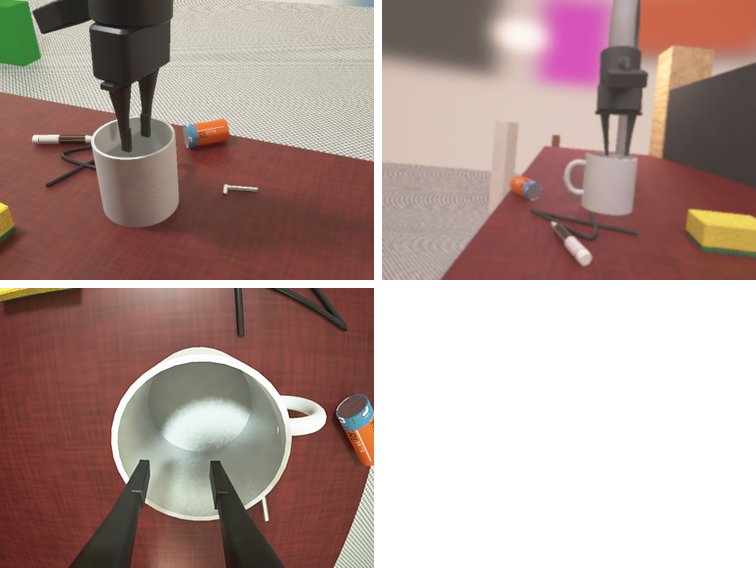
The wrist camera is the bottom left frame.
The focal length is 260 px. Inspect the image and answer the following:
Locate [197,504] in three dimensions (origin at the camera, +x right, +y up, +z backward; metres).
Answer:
(0.006, -0.047, -0.151)

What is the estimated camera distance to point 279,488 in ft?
0.783

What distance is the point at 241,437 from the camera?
206mm

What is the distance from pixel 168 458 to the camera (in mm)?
194

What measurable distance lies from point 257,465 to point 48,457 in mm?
204

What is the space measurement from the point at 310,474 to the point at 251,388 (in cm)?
11.3

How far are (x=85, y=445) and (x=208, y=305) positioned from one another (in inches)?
6.55

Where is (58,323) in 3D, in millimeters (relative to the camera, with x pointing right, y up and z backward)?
(-111, 92, -191)

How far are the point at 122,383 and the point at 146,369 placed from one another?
0.024 m

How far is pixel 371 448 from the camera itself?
0.187 metres

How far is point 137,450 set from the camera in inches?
6.31

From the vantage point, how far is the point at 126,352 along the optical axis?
200mm

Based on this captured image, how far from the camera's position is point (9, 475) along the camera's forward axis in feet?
0.817

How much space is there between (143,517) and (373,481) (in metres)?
1.424

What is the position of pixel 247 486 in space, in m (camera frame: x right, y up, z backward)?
(0.037, -0.035, -0.150)

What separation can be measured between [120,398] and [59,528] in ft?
0.616

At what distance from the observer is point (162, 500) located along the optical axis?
5.71 inches

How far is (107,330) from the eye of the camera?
194 mm
